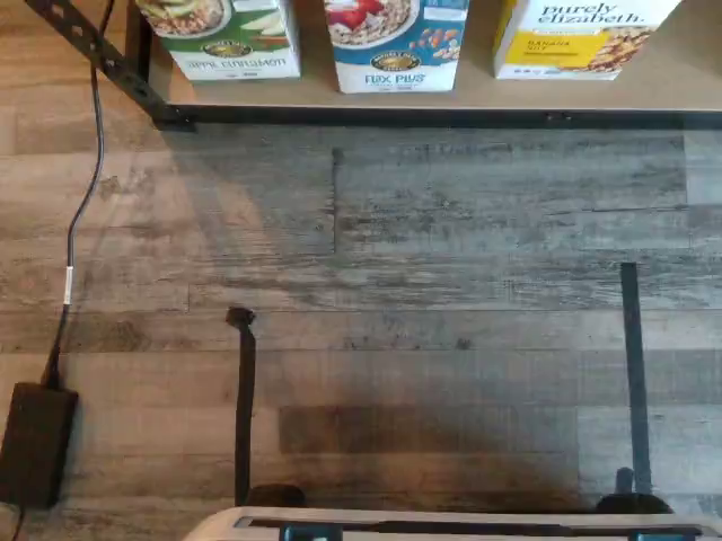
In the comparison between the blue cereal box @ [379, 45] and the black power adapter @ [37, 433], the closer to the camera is the blue cereal box.
